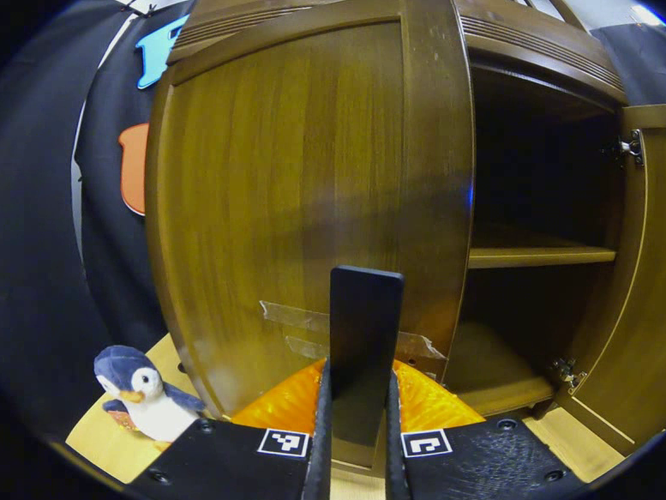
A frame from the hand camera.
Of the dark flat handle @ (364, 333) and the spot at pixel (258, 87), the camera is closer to the dark flat handle @ (364, 333).
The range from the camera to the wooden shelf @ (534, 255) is 198 millimetres.
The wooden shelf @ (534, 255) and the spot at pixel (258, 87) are 265 millimetres apart.
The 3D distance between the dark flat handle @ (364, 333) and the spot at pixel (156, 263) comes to 205 millimetres.
